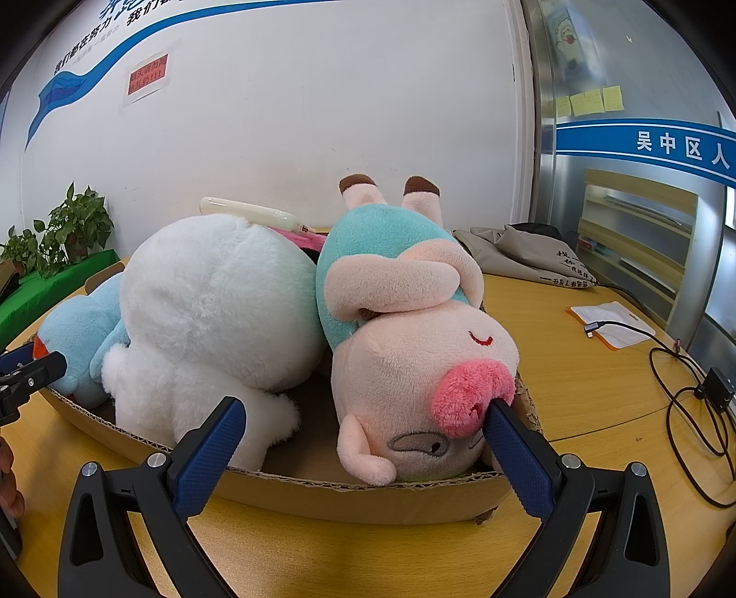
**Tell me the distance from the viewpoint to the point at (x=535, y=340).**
approximately 30.7 centimetres

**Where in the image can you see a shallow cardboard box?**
(x=368, y=499)

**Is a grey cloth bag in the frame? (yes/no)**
yes

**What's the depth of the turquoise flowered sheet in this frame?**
No turquoise flowered sheet in view, so I can't say.

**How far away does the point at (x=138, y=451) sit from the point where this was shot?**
approximately 10.1 centimetres

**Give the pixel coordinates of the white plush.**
(x=216, y=318)

